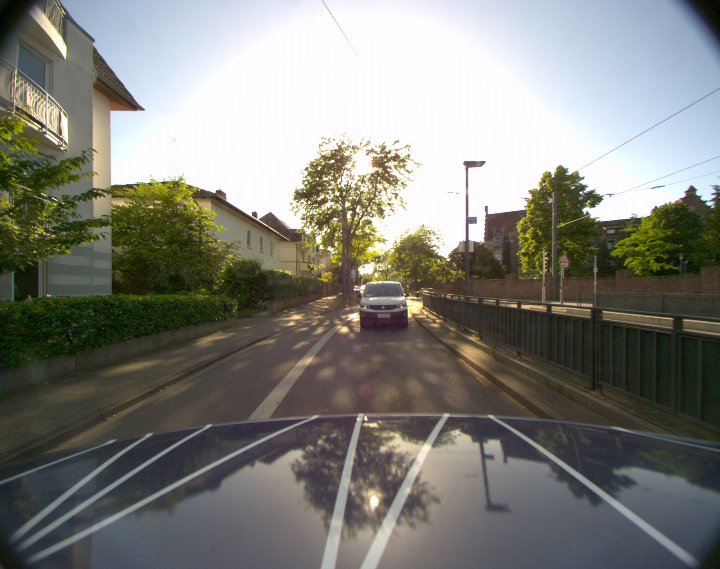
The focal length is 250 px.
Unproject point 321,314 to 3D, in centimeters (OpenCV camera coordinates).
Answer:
(-234, 159, 1476)

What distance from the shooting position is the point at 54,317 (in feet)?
12.8

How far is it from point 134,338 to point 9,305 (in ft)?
14.6

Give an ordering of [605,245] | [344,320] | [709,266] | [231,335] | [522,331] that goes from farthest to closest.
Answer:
[605,245] > [709,266] > [344,320] > [231,335] > [522,331]

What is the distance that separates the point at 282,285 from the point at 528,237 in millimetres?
31728

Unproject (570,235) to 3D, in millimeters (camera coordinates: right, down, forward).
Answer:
(23329, -5745, 28195)

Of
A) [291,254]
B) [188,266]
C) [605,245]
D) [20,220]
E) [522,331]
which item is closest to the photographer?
[522,331]

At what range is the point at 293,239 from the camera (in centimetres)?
3821

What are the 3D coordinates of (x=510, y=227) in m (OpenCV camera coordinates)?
(32.24, -12.78, 54.54)

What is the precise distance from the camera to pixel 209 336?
25.8 feet

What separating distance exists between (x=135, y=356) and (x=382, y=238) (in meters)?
36.0

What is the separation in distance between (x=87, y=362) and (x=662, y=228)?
289 feet

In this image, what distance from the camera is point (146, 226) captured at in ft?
44.1

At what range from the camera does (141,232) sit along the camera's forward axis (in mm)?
13514

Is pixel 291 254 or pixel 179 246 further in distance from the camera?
pixel 291 254

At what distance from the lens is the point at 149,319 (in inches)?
219

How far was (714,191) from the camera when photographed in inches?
677

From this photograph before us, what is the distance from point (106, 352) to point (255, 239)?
63.8ft

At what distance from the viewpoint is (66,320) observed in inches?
157

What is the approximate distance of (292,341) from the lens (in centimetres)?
797

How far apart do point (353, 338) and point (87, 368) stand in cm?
591

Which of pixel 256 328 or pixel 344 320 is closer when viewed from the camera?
pixel 256 328

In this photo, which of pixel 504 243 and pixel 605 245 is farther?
pixel 605 245
